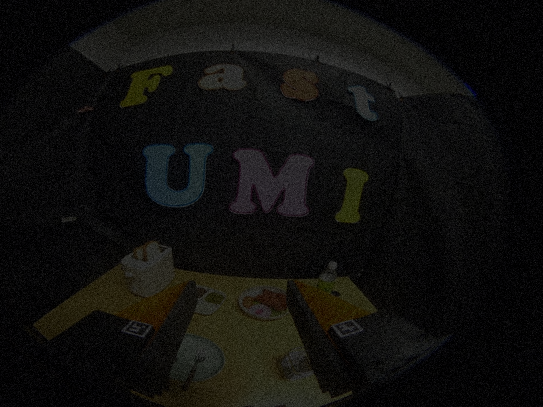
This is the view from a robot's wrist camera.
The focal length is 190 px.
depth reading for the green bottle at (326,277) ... 534 mm
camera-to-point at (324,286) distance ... 530 mm
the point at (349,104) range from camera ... 751 mm
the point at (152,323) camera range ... 63 mm
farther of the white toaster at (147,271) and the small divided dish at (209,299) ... the small divided dish
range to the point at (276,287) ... 659 mm
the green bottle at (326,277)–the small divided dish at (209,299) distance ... 409 mm
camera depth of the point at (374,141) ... 797 mm
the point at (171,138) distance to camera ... 652 mm
